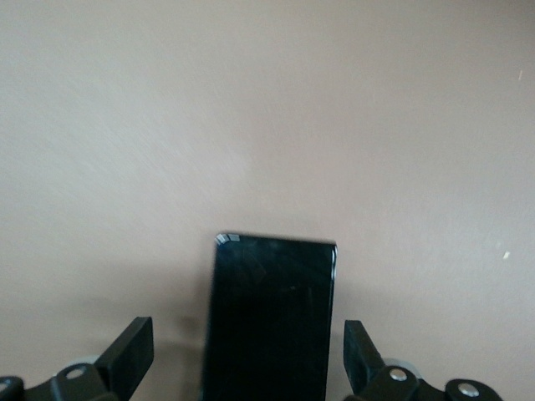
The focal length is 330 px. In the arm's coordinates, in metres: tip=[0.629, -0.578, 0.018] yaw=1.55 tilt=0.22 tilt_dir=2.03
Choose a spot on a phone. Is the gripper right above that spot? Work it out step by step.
Phone: pixel (272, 318)
Spot straight below the gripper: (249, 326)
Error right in the image ≈ 0.011 m
Error up in the image ≈ 0.006 m
Image right, in the arm's axes = (cos(yaw), sin(yaw)) = (cos(1.55), sin(1.55)) = (0.021, 1.000)
Image up, in the arm's axes = (-sin(yaw), cos(yaw)) = (-1.000, 0.021)
Move = error right · image right + error up · image up = 0.011 · (0.021, 1.000) + 0.006 · (-1.000, 0.021) = (-0.006, 0.011) m
Target = tip + move = (0.629, -0.578) + (-0.006, 0.011) = (0.623, -0.567) m
Length of the move = √((-0.006)² + 0.011²) = 0.013 m
Lined up (within 0.02 m)? 0.013 < 0.02, so yes
